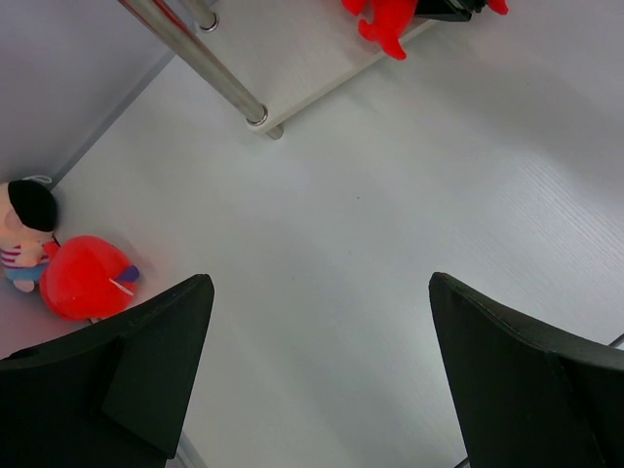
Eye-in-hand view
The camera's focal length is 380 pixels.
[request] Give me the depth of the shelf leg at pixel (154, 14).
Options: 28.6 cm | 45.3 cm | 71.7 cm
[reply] 28.6 cm
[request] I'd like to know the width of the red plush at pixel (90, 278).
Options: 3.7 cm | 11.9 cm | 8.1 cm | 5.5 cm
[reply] 11.9 cm
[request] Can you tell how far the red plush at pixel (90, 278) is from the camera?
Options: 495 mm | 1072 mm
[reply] 495 mm
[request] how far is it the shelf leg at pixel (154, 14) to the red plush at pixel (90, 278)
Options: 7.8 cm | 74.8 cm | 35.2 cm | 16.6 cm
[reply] 35.2 cm
